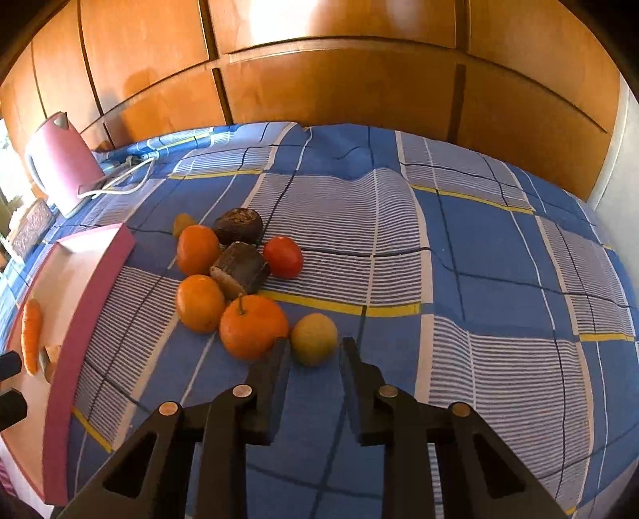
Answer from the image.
The small yellow fruit at (x=314, y=339) and the blue checked cloth differ in depth, and the closer of them is the small yellow fruit.
Seen from the camera, the red fruit at (x=282, y=256) lies at a depth of 6.3 inches.
A gripper closing on the red fruit at (x=282, y=256) needs an opening of about 0.9 inches.
